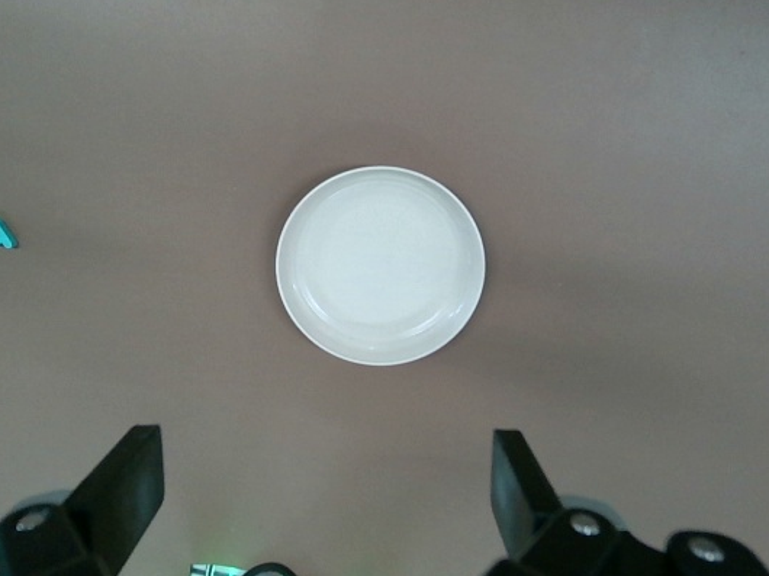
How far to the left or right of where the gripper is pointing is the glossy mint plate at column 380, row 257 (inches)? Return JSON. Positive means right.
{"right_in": 1.0}
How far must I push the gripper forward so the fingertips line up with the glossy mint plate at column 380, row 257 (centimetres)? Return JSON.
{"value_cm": 38.8}
